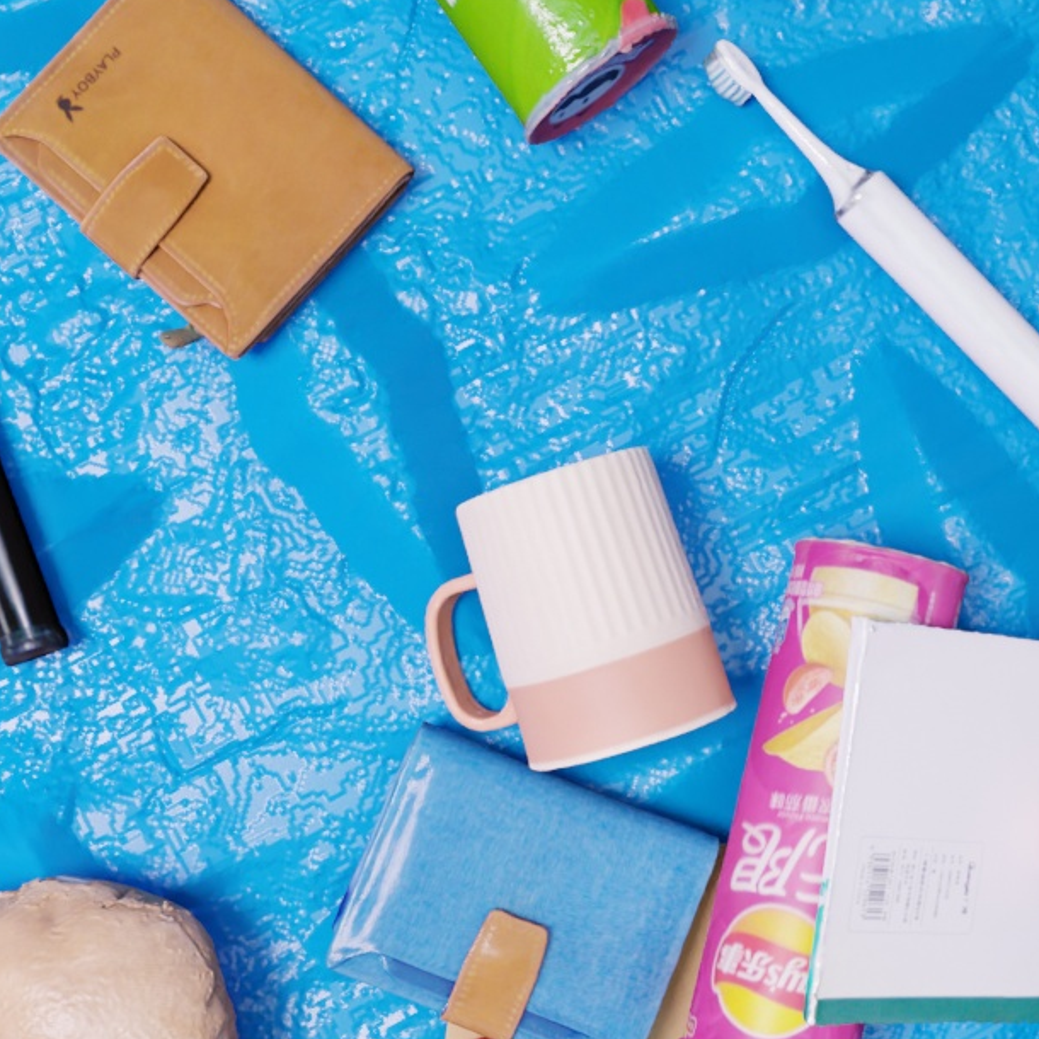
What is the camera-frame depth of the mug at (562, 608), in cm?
60.8
